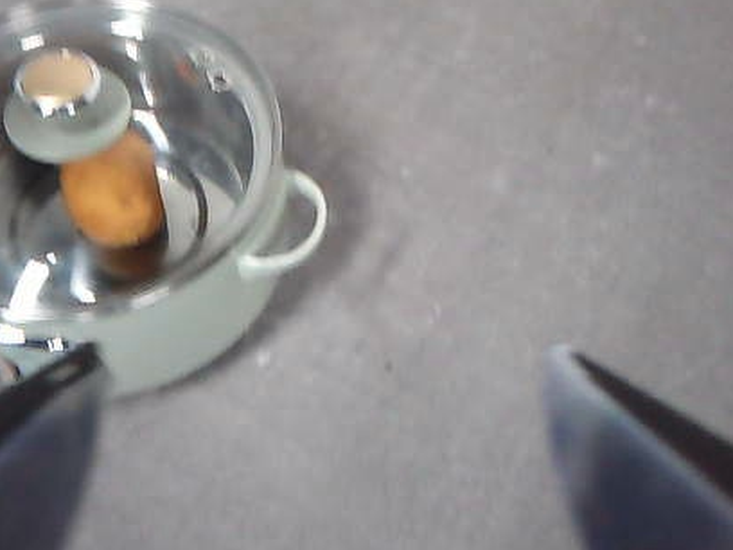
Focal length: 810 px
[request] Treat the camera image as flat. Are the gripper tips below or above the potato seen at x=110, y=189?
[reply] below
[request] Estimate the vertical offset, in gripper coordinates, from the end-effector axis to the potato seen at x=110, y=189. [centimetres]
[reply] down by 10.2 cm
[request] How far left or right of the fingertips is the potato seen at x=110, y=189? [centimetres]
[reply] left by 13.4 cm
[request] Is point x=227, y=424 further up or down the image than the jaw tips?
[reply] down
